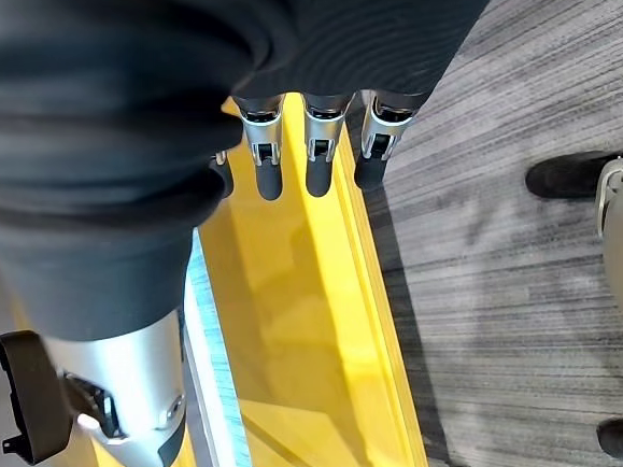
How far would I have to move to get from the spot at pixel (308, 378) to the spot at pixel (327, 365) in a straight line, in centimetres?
Roughly 6.9 centimetres in a straight line.
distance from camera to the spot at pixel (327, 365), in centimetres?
Approximately 61.5 centimetres.
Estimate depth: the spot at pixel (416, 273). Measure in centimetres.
About 70.0 centimetres.
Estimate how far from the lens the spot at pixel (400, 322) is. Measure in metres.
Approximately 0.735 metres.
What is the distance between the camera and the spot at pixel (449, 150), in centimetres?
It's roughly 63.0 centimetres from the lens.
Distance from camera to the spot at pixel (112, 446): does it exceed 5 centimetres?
yes
